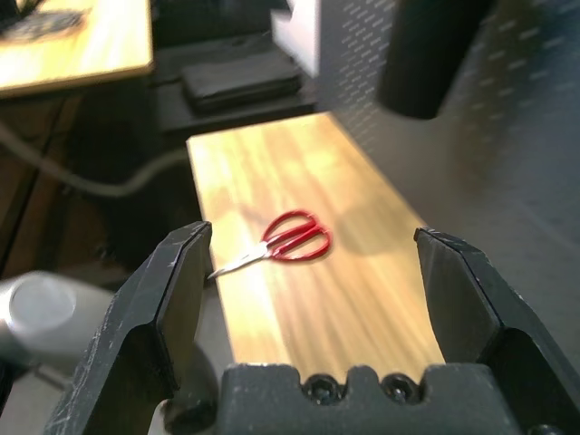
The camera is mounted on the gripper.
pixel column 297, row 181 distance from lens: 585mm
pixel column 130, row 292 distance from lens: 86mm
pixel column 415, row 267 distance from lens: 447mm
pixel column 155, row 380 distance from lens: 86mm
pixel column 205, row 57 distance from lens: 1271mm
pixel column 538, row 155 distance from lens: 306mm
